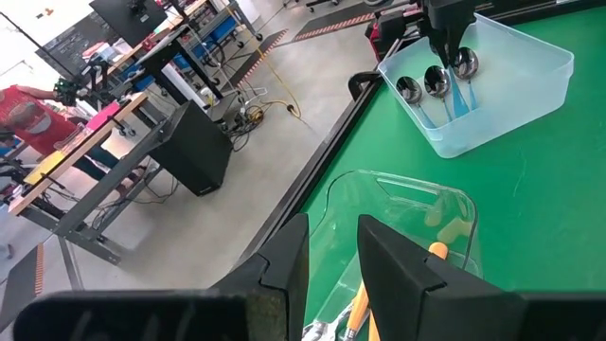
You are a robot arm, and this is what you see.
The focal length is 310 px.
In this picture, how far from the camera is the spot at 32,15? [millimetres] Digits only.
3688
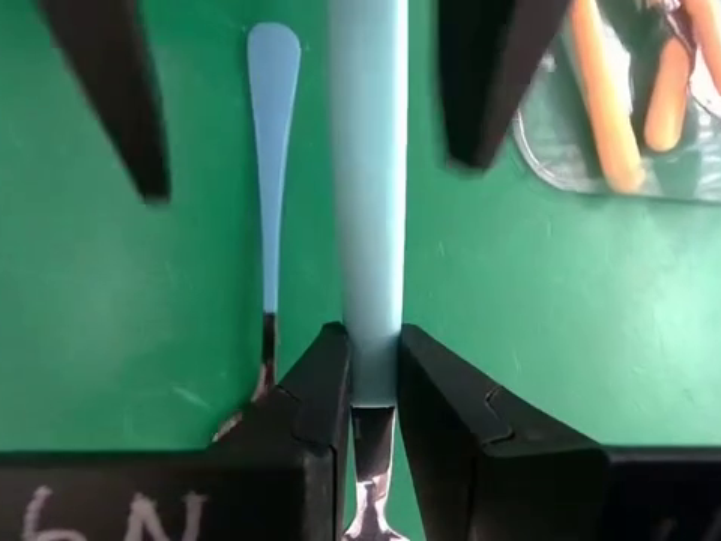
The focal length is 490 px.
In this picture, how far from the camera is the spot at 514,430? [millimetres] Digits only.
65
